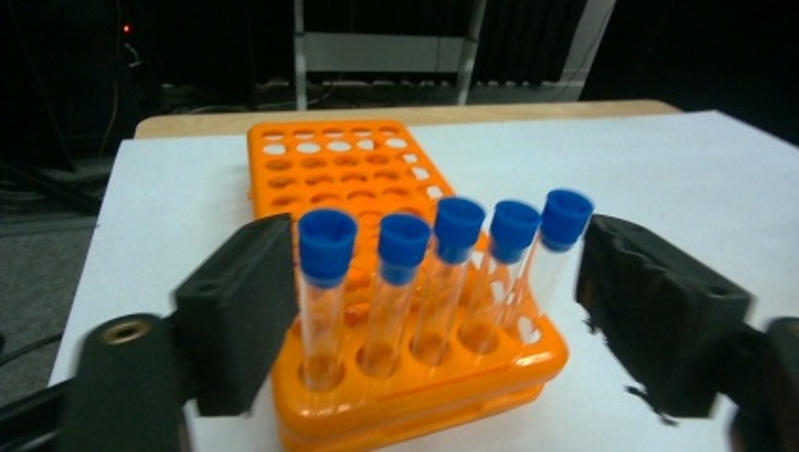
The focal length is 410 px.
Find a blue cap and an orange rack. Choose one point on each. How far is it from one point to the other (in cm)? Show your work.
Blue cap: at (328, 228), depth ≈ 11.3 cm
Orange rack: at (353, 166), depth ≈ 29.3 cm
Gap in the image plane ≈ 4.6 cm
Depth gap = 29.3 - 11.3 = 18.0 cm
Total distance = √(gap in the image plane² + depth gap²) = √(4.6² + 18.0²) = 18.6 cm
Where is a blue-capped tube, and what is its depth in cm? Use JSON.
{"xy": [404, 228], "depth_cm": 13.2}
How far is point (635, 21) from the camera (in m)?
1.31
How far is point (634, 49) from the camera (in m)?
1.32
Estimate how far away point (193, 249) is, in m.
0.27
